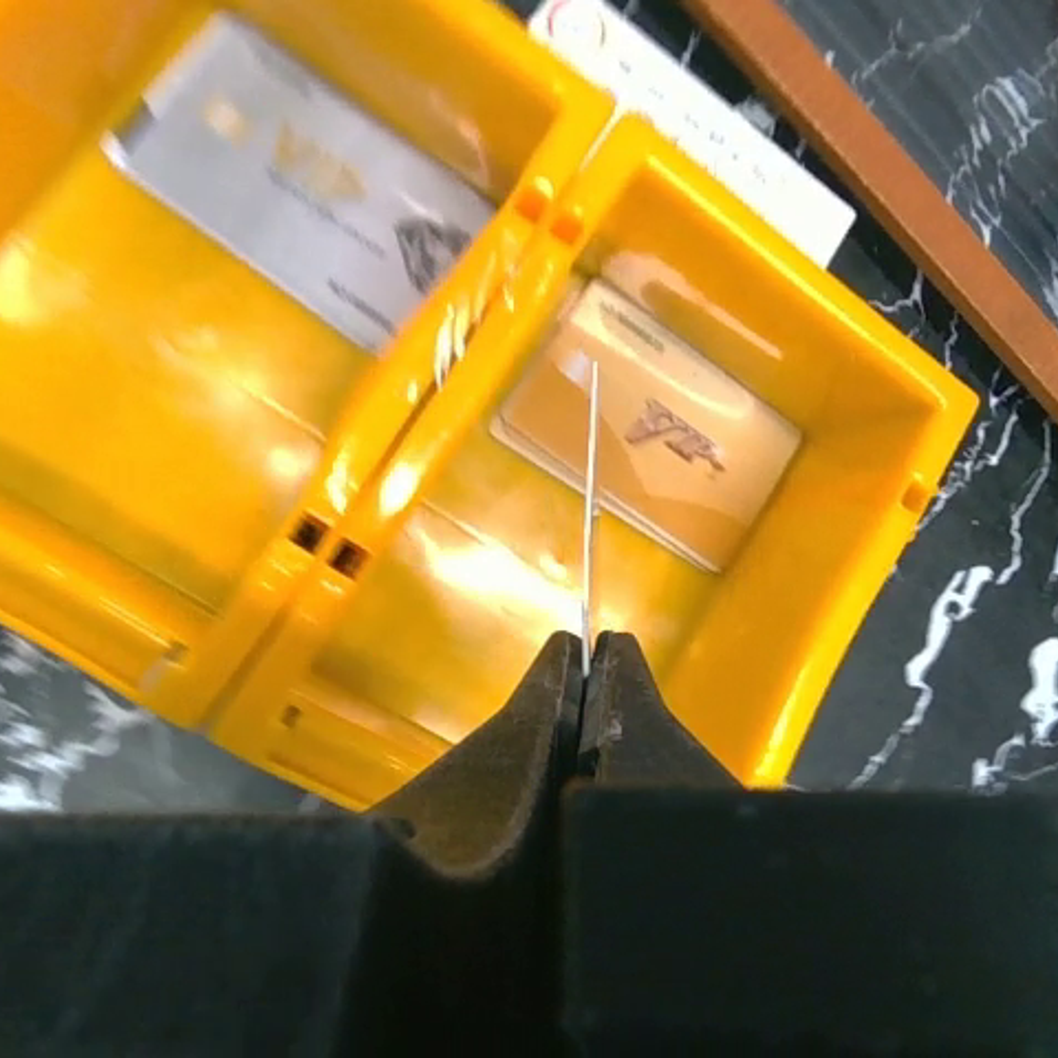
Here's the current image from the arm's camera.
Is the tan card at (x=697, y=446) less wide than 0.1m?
yep
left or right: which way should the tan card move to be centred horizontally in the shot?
left
